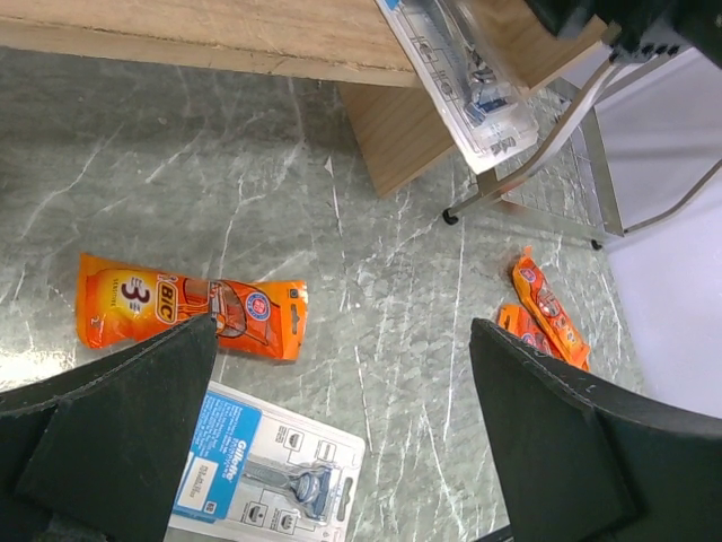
The gripper's remaining advance to be level with the orange pack at (126, 302) is 10 centimeters.
The sideways correction needed to align the end effector with the orange pack at (126, 302) is 16 centimeters left.
